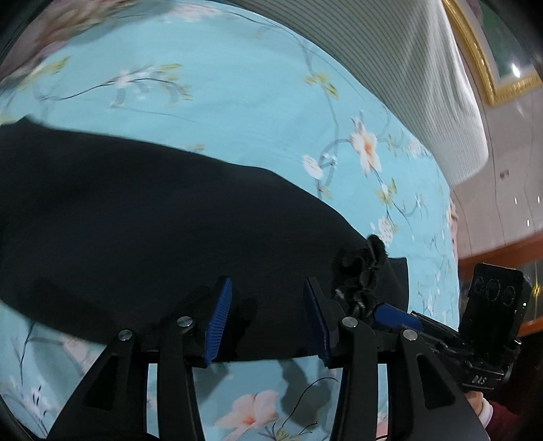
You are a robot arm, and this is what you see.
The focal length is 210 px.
Query: How far is it from the surface at column 336, row 390 over to the surface at column 332, row 179?
Result: Between the surface at column 336, row 390 and the surface at column 332, row 179, the distance is 29.1 centimeters.
Query: How far is it from the surface at column 343, row 205 over to the surface at column 318, row 388?
Result: Between the surface at column 343, row 205 and the surface at column 318, row 388, the distance is 24.2 centimeters.
Query: How far is it from the surface at column 234, row 120 over to the surface at column 221, row 76?
Result: Between the surface at column 234, row 120 and the surface at column 221, row 76, the distance is 7.1 centimeters.
